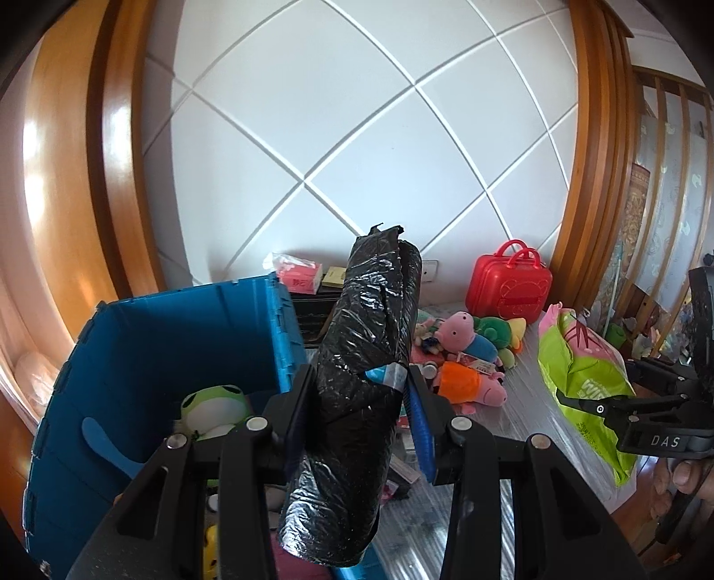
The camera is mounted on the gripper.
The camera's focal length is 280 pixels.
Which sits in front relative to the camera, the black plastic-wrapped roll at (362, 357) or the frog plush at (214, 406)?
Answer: The closer one is the black plastic-wrapped roll.
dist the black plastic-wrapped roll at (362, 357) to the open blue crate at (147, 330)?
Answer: It's about 53.4 cm.
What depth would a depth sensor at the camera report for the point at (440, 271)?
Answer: Depth: 89.9 cm.
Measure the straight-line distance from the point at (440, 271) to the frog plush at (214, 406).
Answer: Straight line: 78.1 cm.
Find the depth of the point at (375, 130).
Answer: 61.4 cm or so.
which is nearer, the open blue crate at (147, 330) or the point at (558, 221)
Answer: the open blue crate at (147, 330)
